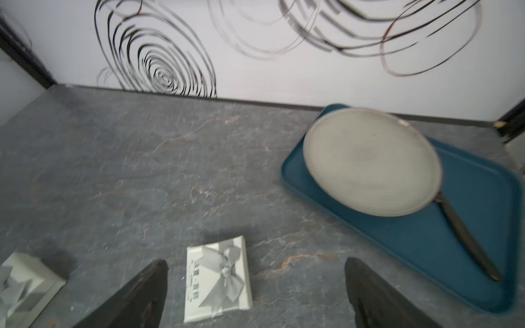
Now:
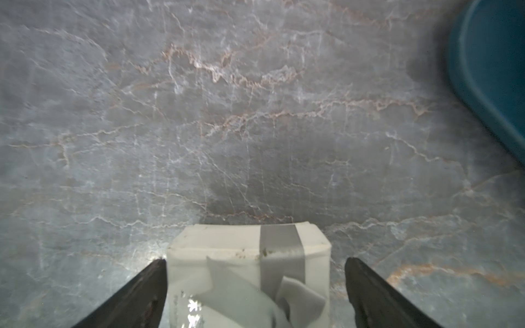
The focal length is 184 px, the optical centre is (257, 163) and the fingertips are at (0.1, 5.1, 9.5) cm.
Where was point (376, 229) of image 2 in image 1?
[273, 242]
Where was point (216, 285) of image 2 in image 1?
[204, 255]
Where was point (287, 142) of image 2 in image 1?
[233, 213]
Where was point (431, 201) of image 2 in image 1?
[291, 226]
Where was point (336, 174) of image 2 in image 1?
[253, 222]
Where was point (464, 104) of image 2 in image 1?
[292, 190]
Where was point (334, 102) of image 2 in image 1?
[249, 196]
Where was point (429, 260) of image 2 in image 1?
[297, 252]
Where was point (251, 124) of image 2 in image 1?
[220, 209]
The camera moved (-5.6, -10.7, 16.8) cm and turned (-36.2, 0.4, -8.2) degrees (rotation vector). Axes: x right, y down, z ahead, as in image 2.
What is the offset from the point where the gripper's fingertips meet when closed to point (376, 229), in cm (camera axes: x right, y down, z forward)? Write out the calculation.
Same point in image 1: (273, 242)
Lens distortion: small
With the camera's turn undone = (273, 242) rotated by (36.2, -0.4, 8.2) degrees = (268, 122)
Parallax in x = 268 − 376 = -108 px
Pixels from centre = 268 − 257 = 11 px
Depth = (focal length × move right − pixels from centre × move ahead) / parallax = (184 × (-5.6) − 11 × 16.8) / (-108) = (-1030.4 − 184.8) / (-108) = -1215.2 / (-108) = 11.3 cm
Right of the camera ≈ 7.4 cm
Down from the camera ≈ 3.8 cm
From the fingertips = (right, down, depth) − fingertips = (7.4, 3.8, 11.3) − (0.1, 5.1, 9.5) = (7.3, -1.3, 1.8) cm
Would the fingertips close on that exact spot? no
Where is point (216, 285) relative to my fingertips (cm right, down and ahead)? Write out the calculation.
Same point in image 1: (204, 255)
Lens distortion: small
With the camera's turn undone = (204, 255) rotated by (36.2, -0.4, 8.2) degrees = (204, 124)
Parallax in y = 124 − 285 = -161 px
Pixels from centre = 124 − 163 = -39 px
Depth = (focal length × move down − pixels from centre × move ahead) / parallax = (184 × (-10.7) − (-39) × 16.8) / (-161) = (-1968.8 − (-655.2)) / (-161) = -1313.6 / (-161) = 8.2 cm
Right of the camera ≈ -1.8 cm
Down from the camera ≈ 5.1 cm
From the fingertips = (right, down, depth) − fingertips = (-1.8, 5.1, 8.2) − (0.1, 5.1, 9.5) = (-1.9, 0.0, -1.3) cm
Would the fingertips close on that exact spot? yes
